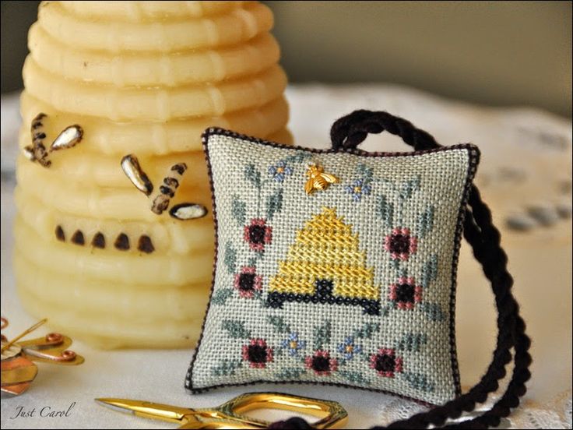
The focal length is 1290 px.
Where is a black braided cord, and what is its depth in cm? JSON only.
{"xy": [491, 269], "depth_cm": 41.8}
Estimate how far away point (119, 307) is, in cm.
44.4
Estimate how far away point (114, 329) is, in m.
0.447
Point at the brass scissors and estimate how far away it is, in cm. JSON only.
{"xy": [236, 411], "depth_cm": 39.8}
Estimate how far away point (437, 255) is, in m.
0.400
